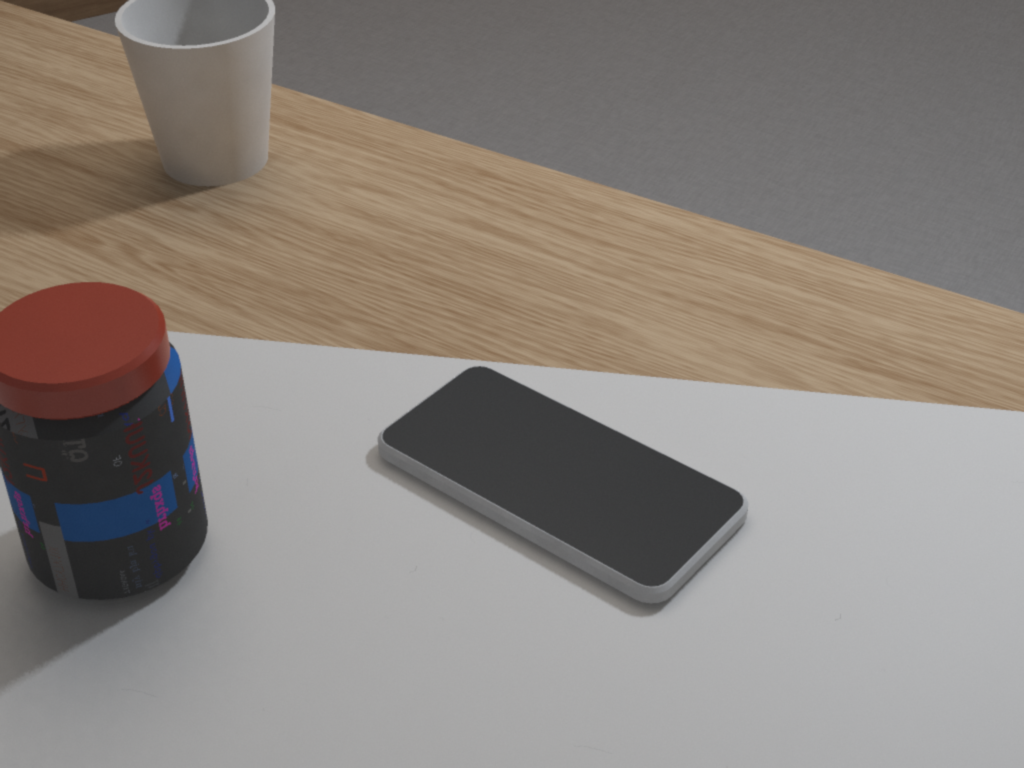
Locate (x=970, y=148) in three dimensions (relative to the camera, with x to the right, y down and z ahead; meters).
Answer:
(0.739, -0.380, 2.427)

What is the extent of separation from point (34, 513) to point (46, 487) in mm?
17

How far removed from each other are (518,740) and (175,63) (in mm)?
389

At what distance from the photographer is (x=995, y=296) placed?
209.9 cm

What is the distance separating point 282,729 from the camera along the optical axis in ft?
1.637

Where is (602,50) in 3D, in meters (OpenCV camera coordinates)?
(0.163, -0.600, 2.707)

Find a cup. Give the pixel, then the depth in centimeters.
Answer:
(203, 83), 73.0 centimeters

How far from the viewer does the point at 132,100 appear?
33.42 inches

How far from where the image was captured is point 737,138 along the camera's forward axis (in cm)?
245.3

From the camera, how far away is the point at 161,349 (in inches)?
19.84

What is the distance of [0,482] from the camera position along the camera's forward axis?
1.953ft

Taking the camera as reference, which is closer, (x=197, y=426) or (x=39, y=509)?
(x=39, y=509)

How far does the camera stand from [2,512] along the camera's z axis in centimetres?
58.2

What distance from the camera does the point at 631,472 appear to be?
0.587m

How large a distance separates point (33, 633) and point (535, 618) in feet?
0.583

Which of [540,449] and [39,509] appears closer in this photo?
[39,509]

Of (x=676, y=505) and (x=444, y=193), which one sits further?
(x=444, y=193)

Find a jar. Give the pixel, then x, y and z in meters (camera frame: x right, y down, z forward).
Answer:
(97, 441), at (-0.136, 0.019, 0.494)

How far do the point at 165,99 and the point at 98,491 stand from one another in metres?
0.294
